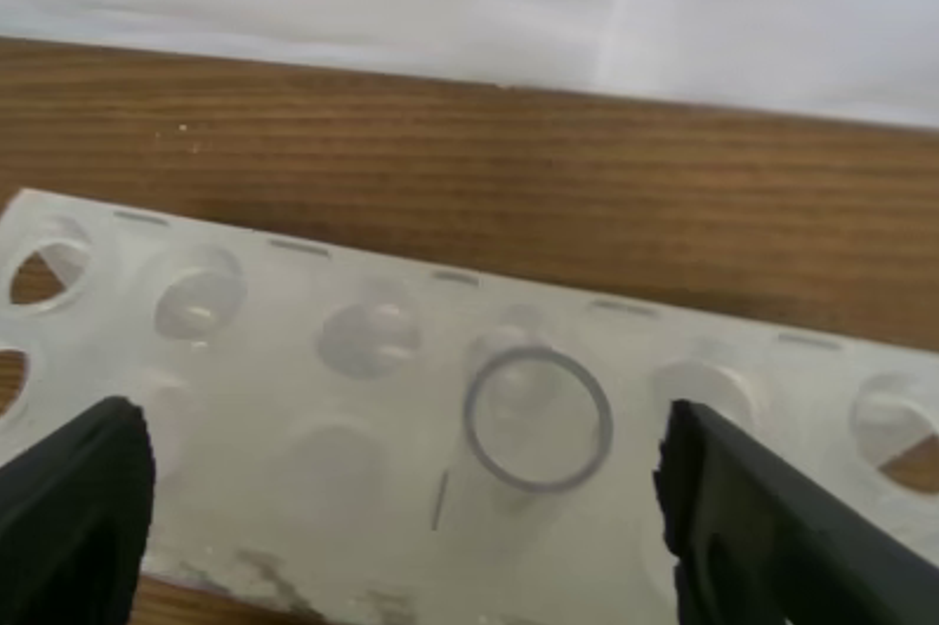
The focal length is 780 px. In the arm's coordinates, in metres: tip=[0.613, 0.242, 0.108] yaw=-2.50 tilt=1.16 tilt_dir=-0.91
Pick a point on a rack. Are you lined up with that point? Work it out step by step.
Rack: pixel (430, 366)
Going straight down, the gripper lands at: (410, 515)
Gap right in the image ≈ 0.003 m
Gap up in the image ≈ 0.024 m
Image right, in the arm's axes = (cos(yaw), sin(yaw)) = (cos(-2.50), sin(-2.50)) = (-0.801, -0.598)
Image up, in the arm's axes = (-sin(yaw), cos(yaw)) = (0.598, -0.801)
Move = gap right * image right + gap up * image up = 0.003 * (-0.801, -0.598) + 0.024 * (0.598, -0.801) = (0.012, -0.021) m
New position = tip + move = (0.613, 0.242) + (0.012, -0.021) = (0.625, 0.221) m
Length of the move = sqrt(0.012^2 + (-0.021)^2) = 0.024 m
Lined up (within 0.02 m)? 0.024 >= 0.02, so no
